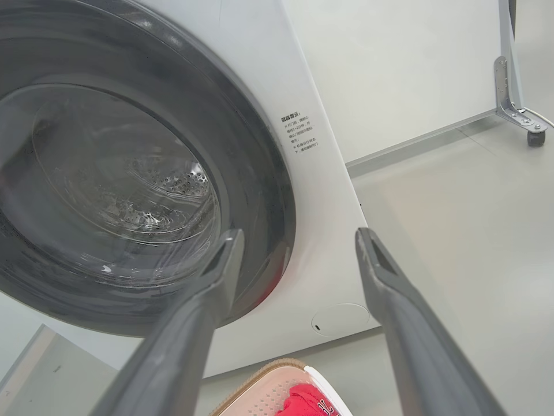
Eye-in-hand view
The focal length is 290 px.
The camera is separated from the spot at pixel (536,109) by 31.4 inches.
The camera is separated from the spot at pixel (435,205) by 27.6 inches.
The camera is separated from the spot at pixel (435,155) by 34.2 inches.
